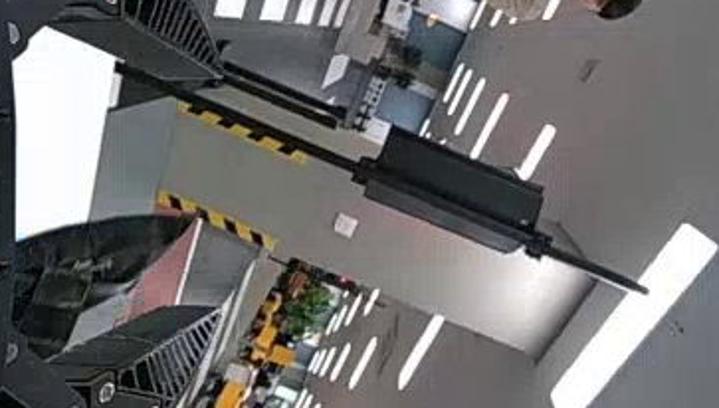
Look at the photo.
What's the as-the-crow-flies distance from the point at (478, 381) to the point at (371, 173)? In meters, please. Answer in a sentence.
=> It comes to 2.47 m.
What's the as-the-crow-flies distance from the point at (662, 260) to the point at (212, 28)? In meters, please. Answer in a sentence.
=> It comes to 2.60 m.
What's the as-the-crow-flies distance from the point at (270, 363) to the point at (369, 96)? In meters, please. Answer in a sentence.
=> It comes to 5.45 m.
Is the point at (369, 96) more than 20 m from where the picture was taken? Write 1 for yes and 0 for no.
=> 0
